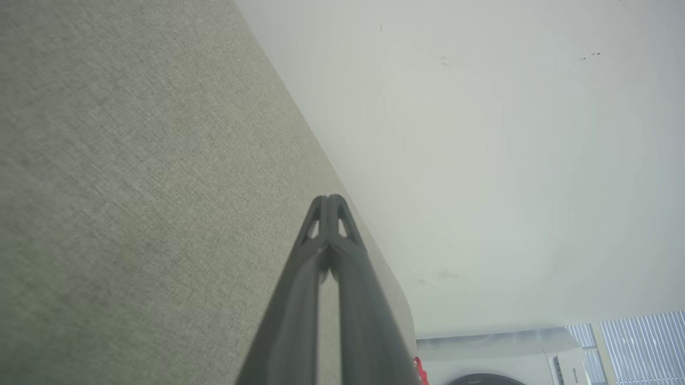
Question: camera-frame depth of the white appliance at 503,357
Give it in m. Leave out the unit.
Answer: 0.957

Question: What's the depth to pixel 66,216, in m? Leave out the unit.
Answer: 0.118

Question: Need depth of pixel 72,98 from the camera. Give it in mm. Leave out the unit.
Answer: 132

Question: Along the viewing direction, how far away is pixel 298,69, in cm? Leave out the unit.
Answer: 55.1

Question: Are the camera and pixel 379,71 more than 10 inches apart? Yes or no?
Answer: yes

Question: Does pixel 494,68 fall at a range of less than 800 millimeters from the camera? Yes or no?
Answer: yes

